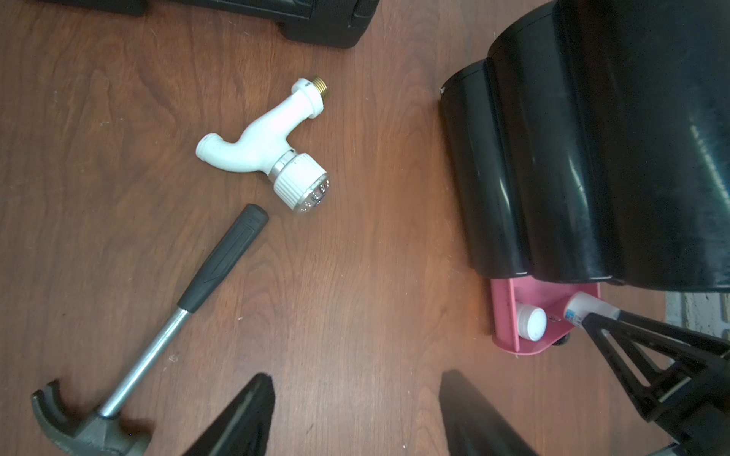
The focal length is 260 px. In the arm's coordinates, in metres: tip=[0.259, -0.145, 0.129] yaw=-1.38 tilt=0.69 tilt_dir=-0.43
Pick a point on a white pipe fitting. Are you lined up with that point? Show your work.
White pipe fitting: pixel (262, 151)
Going straight down, the gripper lands at: (294, 312)
Error right in the image: about -0.028 m
Error up in the image: about 0.111 m
Image right, in the arm's axes = (cos(yaw), sin(yaw)) = (cos(-1.38), sin(-1.38)) = (0.190, -0.982)
Image up, in the arm's axes = (-sin(yaw), cos(yaw)) = (0.982, 0.190)
Move = error right * image right + error up * image up = -0.028 * (0.190, -0.982) + 0.111 * (0.982, 0.190) = (0.104, 0.049) m
New position = tip + move = (0.259, -0.145) + (0.104, 0.049) = (0.363, -0.096) m
Distance to move = sqrt(0.104^2 + 0.049^2) = 0.115 m
Lined up (within 0.02 m)? 0.115 >= 0.02, so no
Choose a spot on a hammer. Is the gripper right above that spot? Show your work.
Hammer: pixel (92, 436)
Going straight down, the gripper lands at: (294, 312)
Error right in the image: about -0.113 m
Error up in the image: about -0.051 m
Image right, in the arm's axes = (cos(yaw), sin(yaw)) = (cos(-1.38), sin(-1.38)) = (0.190, -0.982)
Image up, in the arm's axes = (-sin(yaw), cos(yaw)) = (0.982, 0.190)
Move = error right * image right + error up * image up = -0.113 * (0.190, -0.982) + (-0.051) * (0.982, 0.190) = (-0.072, 0.101) m
New position = tip + move = (0.259, -0.145) + (-0.072, 0.101) = (0.187, -0.044) m
Distance to move = sqrt((-0.072)^2 + 0.101^2) = 0.124 m
Lined up (within 0.02 m)? 0.124 >= 0.02, so no
